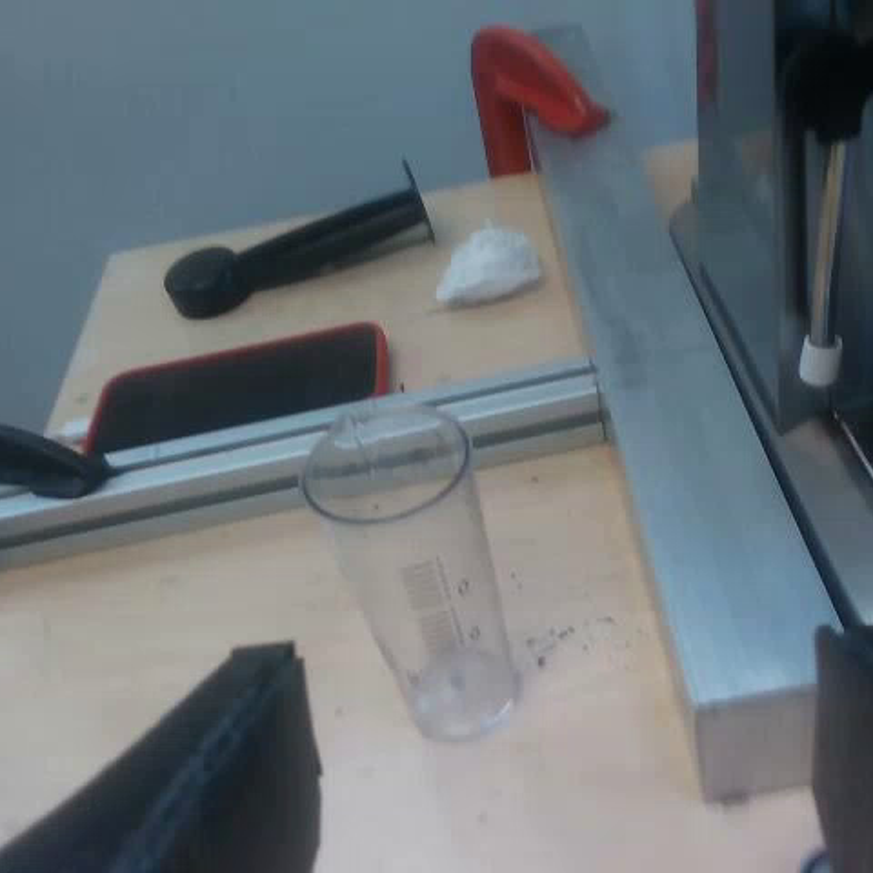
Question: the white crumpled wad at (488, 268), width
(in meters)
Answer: 0.053 m

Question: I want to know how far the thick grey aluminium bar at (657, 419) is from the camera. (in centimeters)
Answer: 42.4 cm

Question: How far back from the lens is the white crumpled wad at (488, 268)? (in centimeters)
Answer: 59.3 cm

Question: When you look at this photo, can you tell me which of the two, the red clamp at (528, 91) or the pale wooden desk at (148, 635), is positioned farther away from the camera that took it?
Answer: the red clamp

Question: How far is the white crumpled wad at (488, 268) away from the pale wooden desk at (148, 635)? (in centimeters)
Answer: 26.1 cm

